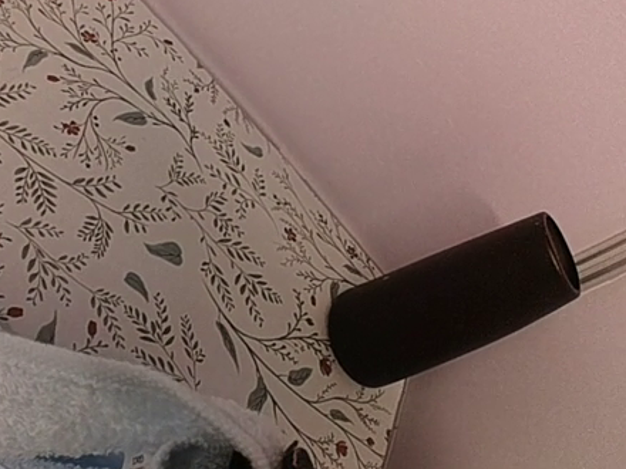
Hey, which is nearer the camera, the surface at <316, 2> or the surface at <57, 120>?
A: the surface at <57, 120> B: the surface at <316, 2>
A: the surface at <57, 120>
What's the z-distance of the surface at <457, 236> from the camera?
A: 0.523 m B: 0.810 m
A: 0.523 m
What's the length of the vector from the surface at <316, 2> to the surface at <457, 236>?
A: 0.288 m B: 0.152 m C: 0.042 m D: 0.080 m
A: 0.288 m
